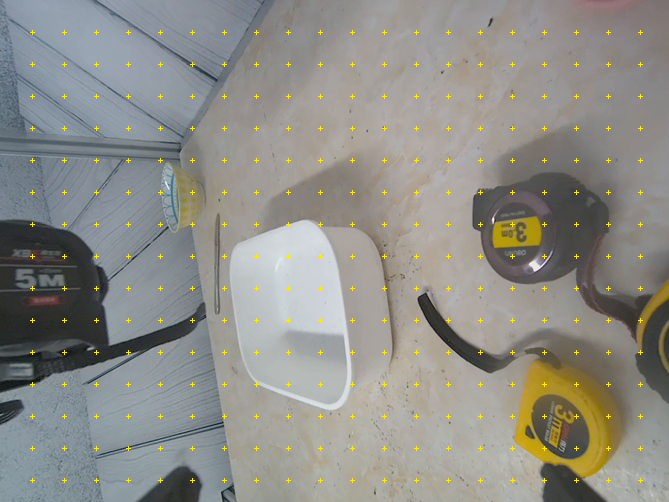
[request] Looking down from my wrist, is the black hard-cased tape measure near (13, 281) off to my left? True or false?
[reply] True.
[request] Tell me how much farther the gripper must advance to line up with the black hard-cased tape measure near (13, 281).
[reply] The black hard-cased tape measure near (13, 281) is 91 mm ahead.
